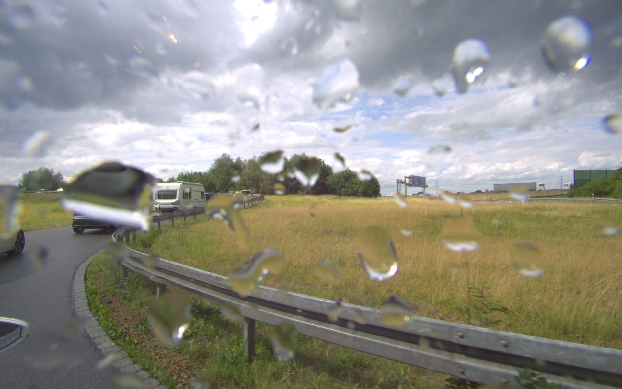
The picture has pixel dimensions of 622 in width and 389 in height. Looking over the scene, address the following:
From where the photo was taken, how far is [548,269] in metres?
7.97

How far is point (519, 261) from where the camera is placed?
28.1ft

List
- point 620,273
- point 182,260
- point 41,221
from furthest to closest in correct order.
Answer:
point 41,221 > point 182,260 > point 620,273

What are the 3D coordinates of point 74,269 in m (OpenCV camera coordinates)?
(-5.32, 1.49, 7.12)

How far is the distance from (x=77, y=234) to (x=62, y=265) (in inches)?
290

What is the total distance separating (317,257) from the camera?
359 inches

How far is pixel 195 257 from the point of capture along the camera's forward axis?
8.67 meters

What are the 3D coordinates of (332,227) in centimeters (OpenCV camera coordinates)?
(124, 153, 1909)

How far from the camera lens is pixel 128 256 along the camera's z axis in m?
5.31

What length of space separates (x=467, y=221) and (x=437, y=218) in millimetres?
2036

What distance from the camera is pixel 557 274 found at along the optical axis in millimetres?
7269

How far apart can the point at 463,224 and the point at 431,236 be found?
17.2 ft

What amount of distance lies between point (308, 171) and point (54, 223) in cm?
6146

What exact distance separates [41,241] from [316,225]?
41.3 feet

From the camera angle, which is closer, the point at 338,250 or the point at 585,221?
the point at 338,250

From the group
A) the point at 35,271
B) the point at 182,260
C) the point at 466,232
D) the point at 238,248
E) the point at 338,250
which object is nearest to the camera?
the point at 35,271

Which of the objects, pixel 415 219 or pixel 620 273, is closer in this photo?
pixel 620 273

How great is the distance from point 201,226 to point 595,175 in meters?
93.2

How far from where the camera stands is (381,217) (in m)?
23.5

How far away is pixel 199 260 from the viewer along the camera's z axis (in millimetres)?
8406

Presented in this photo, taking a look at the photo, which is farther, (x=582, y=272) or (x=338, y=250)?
(x=338, y=250)

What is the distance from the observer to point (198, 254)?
9.07 m

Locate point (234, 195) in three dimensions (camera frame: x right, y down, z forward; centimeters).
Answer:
(-1536, -97, 6354)
